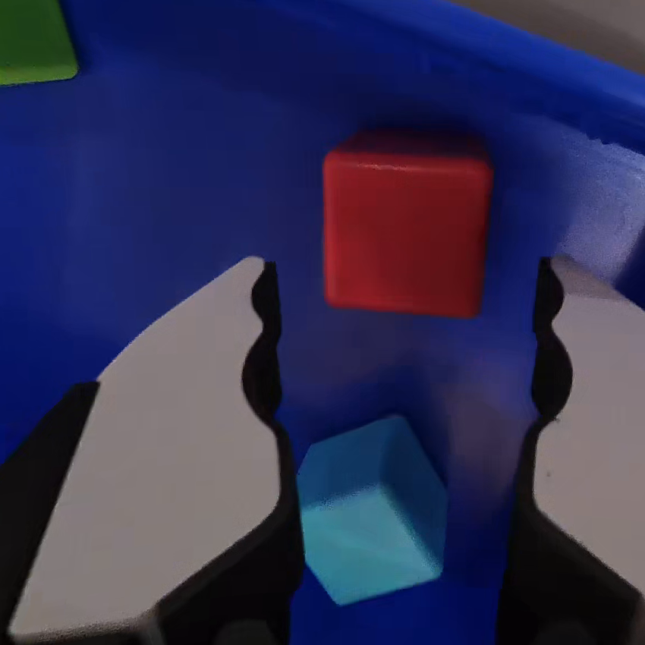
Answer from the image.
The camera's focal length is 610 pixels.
The surface at [545, 295] has a depth from the camera of 116 mm.
The 3D distance between the surface at [162, 564] and the surface at [398, 429] comes to 153 mm.
Measured from the camera, the surface at [0, 64] is 166 mm away.
